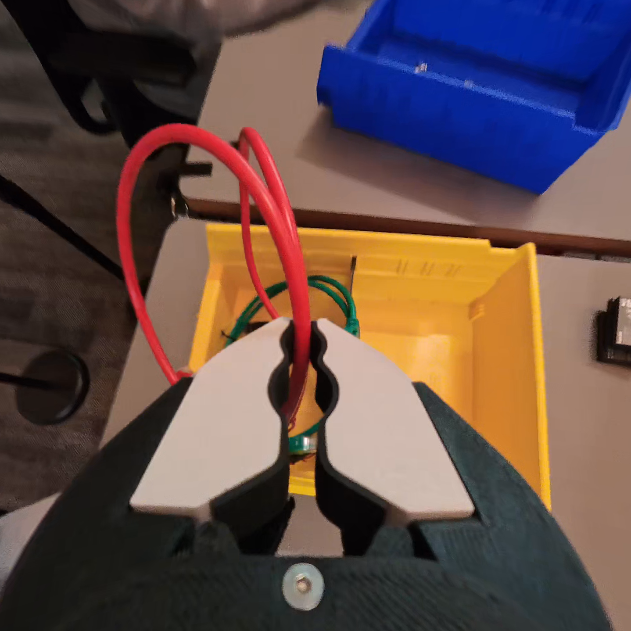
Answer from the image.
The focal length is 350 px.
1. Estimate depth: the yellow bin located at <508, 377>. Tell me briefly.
The yellow bin located at <508, 377> sits about 29.8 centimeters away.
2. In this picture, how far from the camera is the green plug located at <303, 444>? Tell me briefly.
The green plug located at <303, 444> sits about 26.8 centimeters away.
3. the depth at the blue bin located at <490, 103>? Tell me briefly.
Maybe 35.5 centimeters.
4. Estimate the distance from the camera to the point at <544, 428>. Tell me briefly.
Estimated at 24.8 centimeters.
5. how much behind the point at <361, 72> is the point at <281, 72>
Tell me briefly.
My estimate is 13.0 centimeters.
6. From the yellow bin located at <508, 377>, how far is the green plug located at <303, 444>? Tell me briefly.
~18.0 centimeters
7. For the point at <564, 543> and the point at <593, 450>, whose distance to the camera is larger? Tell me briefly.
I'd go with the point at <593, 450>.
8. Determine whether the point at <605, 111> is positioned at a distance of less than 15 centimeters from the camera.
No.
